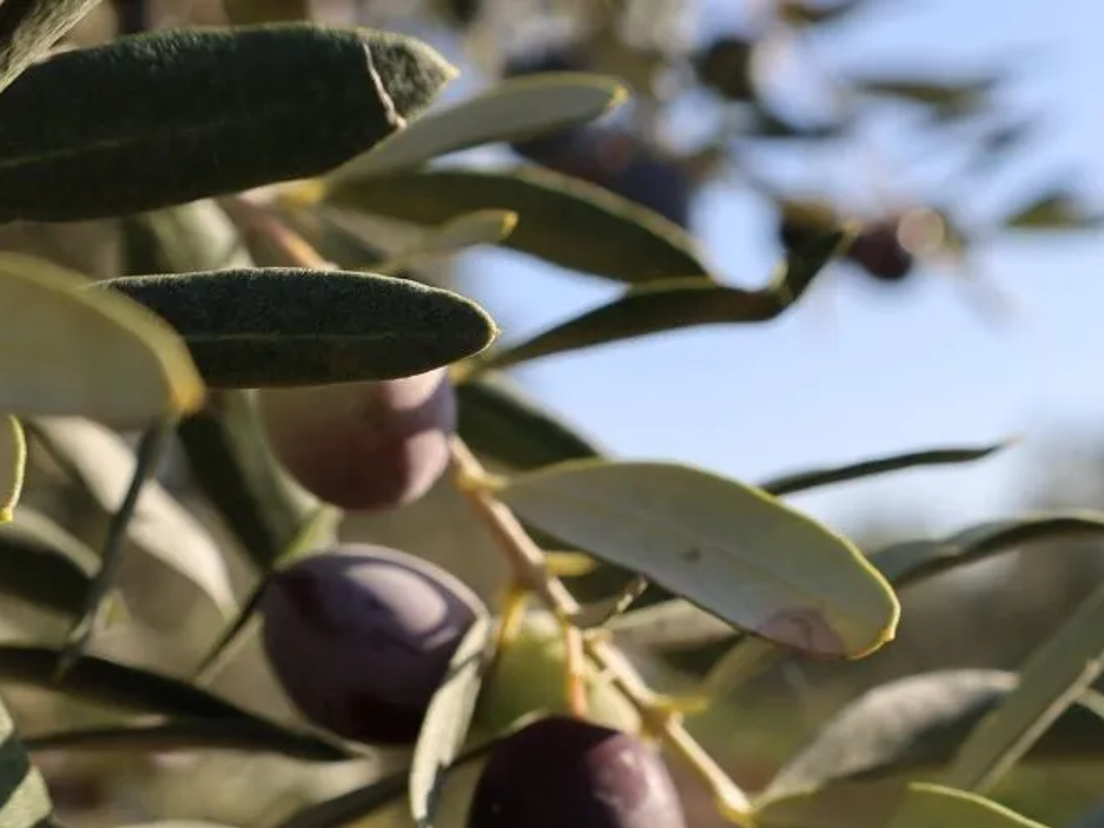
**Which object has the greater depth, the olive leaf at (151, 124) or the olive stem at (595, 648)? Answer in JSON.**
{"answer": "olive stem"}

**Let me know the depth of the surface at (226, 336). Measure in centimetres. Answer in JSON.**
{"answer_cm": 16.8}

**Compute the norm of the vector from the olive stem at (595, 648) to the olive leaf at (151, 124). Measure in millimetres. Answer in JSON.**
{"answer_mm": 68}

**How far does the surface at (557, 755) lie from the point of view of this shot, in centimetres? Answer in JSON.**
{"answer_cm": 20.8}

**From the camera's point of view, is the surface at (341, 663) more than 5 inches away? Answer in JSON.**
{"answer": true}

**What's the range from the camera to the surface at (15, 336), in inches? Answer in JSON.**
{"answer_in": 5.7}

